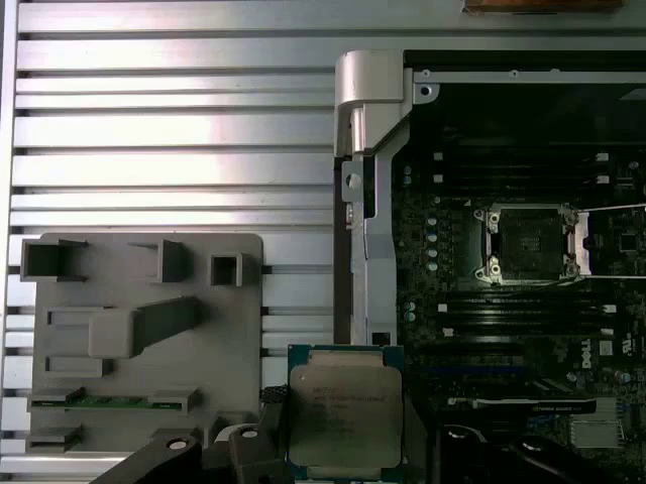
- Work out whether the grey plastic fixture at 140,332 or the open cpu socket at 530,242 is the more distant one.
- The open cpu socket
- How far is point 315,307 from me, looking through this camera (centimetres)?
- About 38.7 cm
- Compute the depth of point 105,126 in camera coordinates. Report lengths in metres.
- About 0.406 m
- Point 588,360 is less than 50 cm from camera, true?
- Yes
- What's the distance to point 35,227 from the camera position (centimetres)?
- About 40.0 cm
